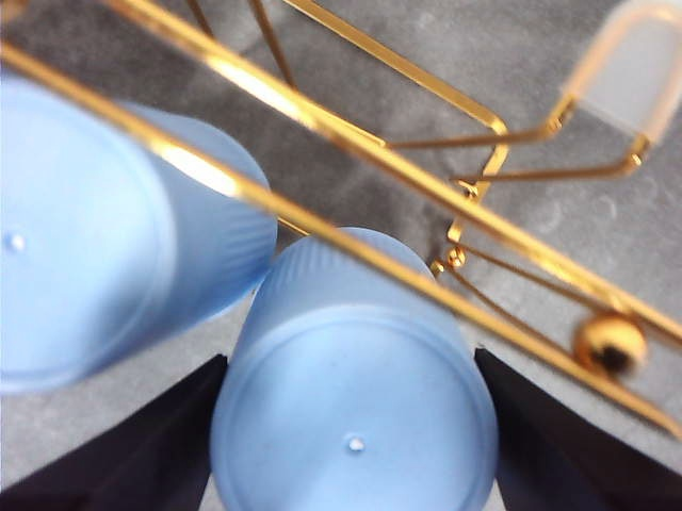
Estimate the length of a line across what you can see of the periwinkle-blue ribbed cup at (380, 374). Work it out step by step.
Actual span ≈ 4.8 cm
Endpoints: (228, 374), (478, 374)
Span in the image = 478 - 228 = 250 px
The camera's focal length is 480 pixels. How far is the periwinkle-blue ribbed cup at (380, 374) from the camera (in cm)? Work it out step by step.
Depth = focal length * actual span / span in the image = 480 * 4.8 / 250 = 9.2 cm
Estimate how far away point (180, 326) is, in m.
0.107
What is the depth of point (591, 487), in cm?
7.0
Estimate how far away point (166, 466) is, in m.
0.087
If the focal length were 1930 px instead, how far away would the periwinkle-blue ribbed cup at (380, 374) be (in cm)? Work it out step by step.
Depth = focal length * actual span / span in the image = 1930 * 4.8 / 250 = 37.1 cm
